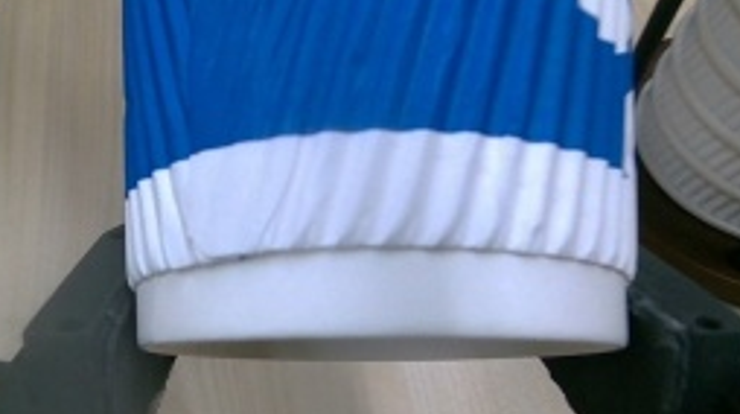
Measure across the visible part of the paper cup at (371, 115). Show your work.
Actual size ≈ 5.4 cm
Edges: (129, 115), (627, 115)
Apparent size = 627 - 129 = 498 px
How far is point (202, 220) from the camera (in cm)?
6.3
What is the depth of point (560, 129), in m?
0.06
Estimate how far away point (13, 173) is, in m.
0.23
